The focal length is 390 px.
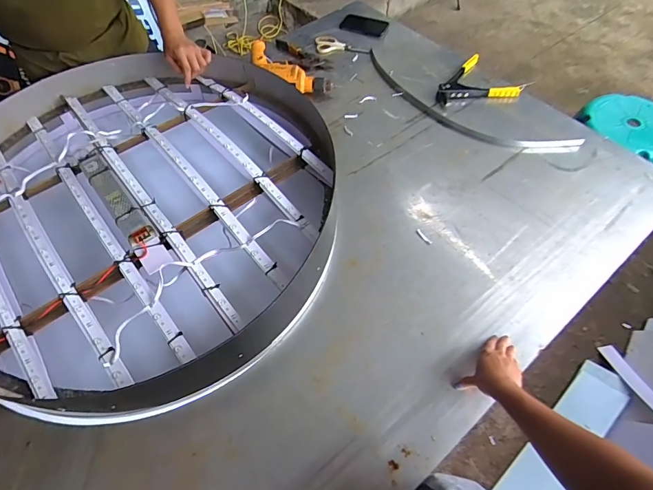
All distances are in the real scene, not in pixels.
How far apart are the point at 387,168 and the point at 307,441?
0.684m

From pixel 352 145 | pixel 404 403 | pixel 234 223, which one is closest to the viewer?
pixel 404 403

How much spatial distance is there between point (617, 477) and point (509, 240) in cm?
57.3

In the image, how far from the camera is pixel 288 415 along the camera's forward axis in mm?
709

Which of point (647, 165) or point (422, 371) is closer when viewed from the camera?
point (422, 371)

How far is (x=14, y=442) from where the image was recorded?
68.2cm

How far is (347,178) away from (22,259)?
766 millimetres

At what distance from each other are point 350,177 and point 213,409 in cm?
61.6

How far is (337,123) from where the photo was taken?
45.10 inches

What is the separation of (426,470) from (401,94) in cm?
102.0

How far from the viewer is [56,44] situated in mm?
1007

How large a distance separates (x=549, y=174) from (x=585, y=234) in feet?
0.671

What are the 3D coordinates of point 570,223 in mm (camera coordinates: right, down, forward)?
(571, -51, 922)

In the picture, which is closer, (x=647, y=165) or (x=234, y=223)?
(x=234, y=223)

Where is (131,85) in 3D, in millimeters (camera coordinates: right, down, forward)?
(-559, -458, 1113)

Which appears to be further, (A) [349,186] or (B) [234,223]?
(A) [349,186]

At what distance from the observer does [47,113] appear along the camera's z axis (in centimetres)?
106.0

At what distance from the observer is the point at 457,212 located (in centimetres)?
95.4

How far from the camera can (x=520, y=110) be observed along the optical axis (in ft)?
3.876

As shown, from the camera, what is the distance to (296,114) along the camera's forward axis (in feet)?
3.360

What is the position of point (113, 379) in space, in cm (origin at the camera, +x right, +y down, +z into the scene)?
(-35.6, 22.5, 64.8)

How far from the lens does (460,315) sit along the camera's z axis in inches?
31.68

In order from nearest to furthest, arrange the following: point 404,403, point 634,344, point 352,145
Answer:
1. point 404,403
2. point 352,145
3. point 634,344
